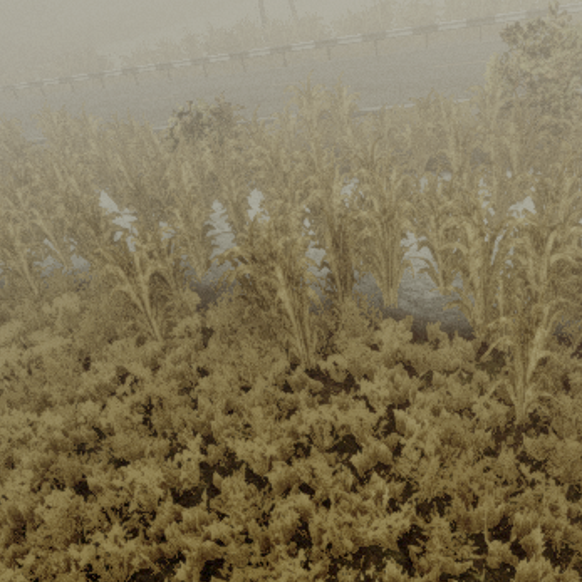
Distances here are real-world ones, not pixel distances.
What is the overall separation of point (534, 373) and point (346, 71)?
17.1 metres

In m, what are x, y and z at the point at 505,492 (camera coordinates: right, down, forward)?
(2.06, 1.95, 5.12)

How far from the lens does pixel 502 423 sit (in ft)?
19.1

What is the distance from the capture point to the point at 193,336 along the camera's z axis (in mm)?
8197

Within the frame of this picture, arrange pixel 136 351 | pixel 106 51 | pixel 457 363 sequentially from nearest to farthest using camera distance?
1. pixel 457 363
2. pixel 136 351
3. pixel 106 51

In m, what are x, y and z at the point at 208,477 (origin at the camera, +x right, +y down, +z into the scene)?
(-0.96, 2.18, 6.14)

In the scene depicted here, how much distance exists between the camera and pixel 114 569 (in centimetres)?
506

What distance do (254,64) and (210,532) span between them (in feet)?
79.6

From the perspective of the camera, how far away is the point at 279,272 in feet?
21.1

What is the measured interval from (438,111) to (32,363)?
9.61 m

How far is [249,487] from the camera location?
5598 millimetres

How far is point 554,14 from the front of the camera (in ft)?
36.0

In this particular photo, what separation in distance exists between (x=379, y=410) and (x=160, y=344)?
358 cm

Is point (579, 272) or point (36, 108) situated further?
point (36, 108)

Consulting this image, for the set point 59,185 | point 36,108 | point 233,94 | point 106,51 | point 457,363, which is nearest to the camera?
point 457,363

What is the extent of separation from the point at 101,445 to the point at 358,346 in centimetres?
360

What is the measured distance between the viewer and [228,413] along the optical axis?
22.8 feet

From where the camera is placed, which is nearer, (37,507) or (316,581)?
(316,581)

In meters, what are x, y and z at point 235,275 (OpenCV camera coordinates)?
(-0.75, -0.19, 7.21)

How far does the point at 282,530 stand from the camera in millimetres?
5161

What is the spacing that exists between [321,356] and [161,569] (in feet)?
11.2

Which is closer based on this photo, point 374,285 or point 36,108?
point 374,285

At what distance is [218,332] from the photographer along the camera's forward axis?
7956mm
